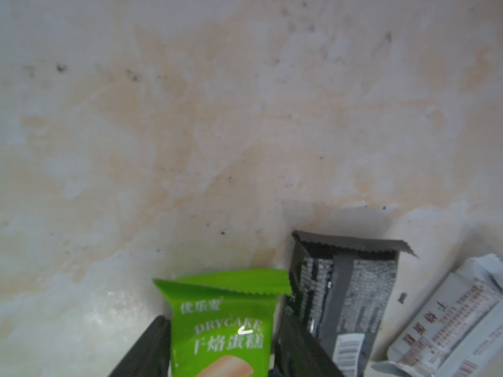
Prompt: If a caption for this image read 'the barcode-up packet located at (480, 307) is on the left, the black packet located at (341, 269) is on the right', would the caption contain an error?
Response: yes

Prompt: Turning the photo 90 degrees so its right edge becomes the bottom, would the black packet located at (341, 269) be below or above the gripper?
Response: below

Prompt: Would turning the camera to the right make the barcode-up packet located at (480, 307) drift toward the edge of the frame?
Response: no

